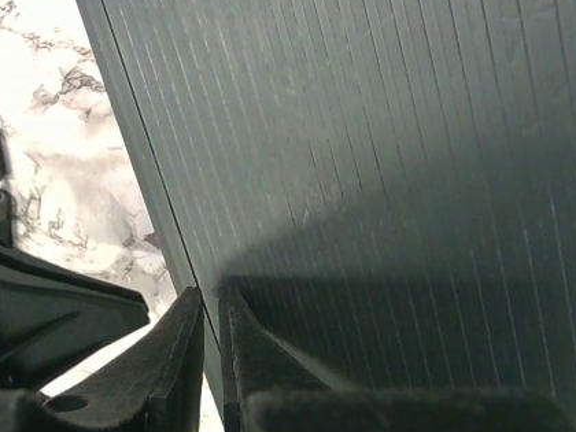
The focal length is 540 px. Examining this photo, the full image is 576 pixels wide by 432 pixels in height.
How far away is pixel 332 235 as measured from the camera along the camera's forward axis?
11.8cm

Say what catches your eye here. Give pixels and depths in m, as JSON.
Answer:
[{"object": "ribbed lid", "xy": [410, 103], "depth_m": 0.098}]

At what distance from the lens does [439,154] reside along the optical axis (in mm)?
98

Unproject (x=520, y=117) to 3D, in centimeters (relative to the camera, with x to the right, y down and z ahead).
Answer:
(3.6, -1.6, 8.9)

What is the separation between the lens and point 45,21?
30.8 cm

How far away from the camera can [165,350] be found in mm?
96

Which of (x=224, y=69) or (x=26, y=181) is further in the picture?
(x=26, y=181)

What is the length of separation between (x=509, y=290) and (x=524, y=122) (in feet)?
0.101

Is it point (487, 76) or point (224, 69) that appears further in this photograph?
point (224, 69)

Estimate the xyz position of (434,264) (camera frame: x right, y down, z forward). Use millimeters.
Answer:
(28, 9, 108)

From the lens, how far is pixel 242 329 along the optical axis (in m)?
0.105

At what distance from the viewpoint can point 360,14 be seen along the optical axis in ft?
0.316

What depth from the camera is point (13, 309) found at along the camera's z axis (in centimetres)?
23.5

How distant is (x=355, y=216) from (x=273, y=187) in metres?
0.021

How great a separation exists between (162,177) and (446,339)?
0.081 metres

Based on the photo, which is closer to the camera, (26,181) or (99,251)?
(99,251)

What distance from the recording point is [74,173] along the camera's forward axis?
34.8 cm

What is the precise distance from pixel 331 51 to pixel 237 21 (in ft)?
0.072
